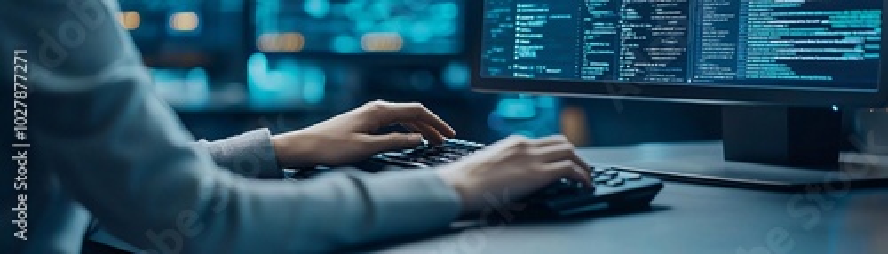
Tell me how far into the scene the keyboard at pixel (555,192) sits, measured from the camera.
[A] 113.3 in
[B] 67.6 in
[B] 67.6 in

